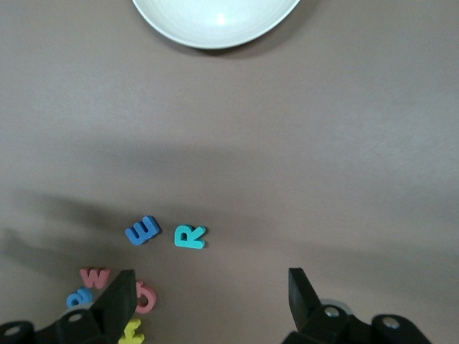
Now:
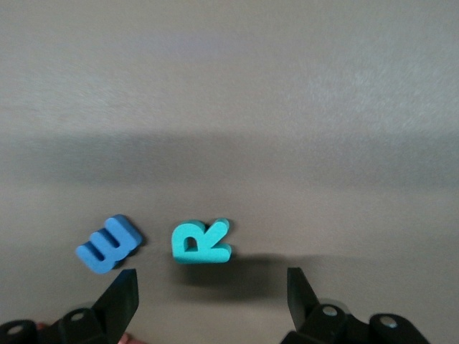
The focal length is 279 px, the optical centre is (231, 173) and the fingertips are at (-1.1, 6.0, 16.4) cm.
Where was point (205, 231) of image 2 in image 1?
[192, 231]
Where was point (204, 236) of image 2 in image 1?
[191, 233]
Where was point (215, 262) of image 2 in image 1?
[195, 248]
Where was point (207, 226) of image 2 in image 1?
[194, 228]
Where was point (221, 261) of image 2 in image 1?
[198, 248]
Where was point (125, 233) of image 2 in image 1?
[151, 225]
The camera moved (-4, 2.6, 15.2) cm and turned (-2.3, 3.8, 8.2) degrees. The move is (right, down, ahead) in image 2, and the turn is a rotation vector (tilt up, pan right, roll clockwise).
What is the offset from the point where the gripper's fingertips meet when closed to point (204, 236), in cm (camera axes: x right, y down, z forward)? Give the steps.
Same point in image 1: (191, 233)
Lens distortion: small
Corrected for the turn = (191, 233) rotated by (2.3, -3.8, -8.2) degrees = (181, 228)
Disparity in x = 181 − 204 = -23 px
Pixels from centre = 181 − 231 = -50 px
Depth = (focal length × move right − pixels from centre × move ahead) / disparity = (279 × (-4) − (-50) × 15.2) / (-23) = (-1116 − (-760)) / (-23) = -356 / (-23) = 15.5 cm
Right of the camera = (x − centre x) × depth / focal length = (204 − 231) × 15.5 / 279 = -1.5 cm
Down from the camera = (y − centre y) × depth / focal length = (236 − 173) × 15.5 / 279 = 3.5 cm
From the fingertips = (right, down, depth) − fingertips = (-1.5, 3.5, 15.5) − (-1.1, 6.0, 16.4) = (-0.4, -2.5, -0.9) cm
Between the fingers? no
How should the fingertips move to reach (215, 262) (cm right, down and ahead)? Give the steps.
Same point in image 1: (195, 248)
Lens distortion: small
Corrected for the turn = (195, 248) rotated by (2.3, -3.8, -8.2) degrees = (187, 242)
Disparity in x = 187 − 215 = -28 px
Pixels from centre = 187 − 231 = -44 px
Depth = (focal length × move right − pixels from centre × move ahead) / disparity = (279 × (-4) − (-44) × 15.2) / (-28) = (-1116 − (-668.8)) / (-28) = -447.2 / (-28) = 16.0 cm
Right of the camera = (x − centre x) × depth / focal length = (215 − 231) × 16.0 / 279 = -0.9 cm
Down from the camera = (y − centre y) × depth / focal length = (262 − 173) × 16.0 / 279 = 5.1 cm
From the fingertips = (right, down, depth) − fingertips = (-0.9, 5.1, 16.0) − (-1.1, 6.0, 16.4) = (0.2, -0.9, -0.4) cm
Between the fingers? yes
